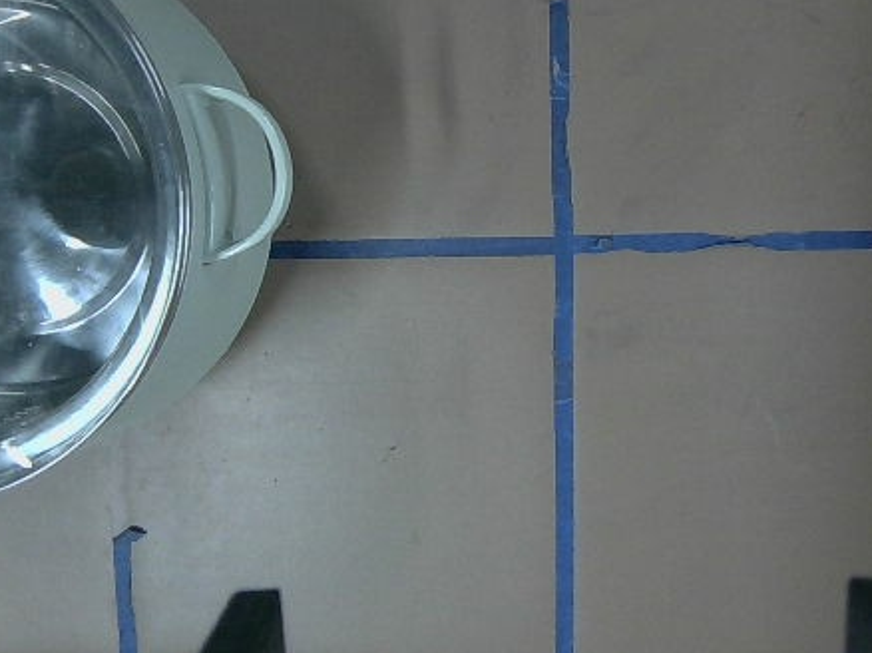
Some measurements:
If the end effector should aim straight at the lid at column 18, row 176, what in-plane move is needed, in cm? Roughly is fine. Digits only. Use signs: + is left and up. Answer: (+24, +7)
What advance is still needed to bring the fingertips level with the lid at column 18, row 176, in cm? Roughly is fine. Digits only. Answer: 30
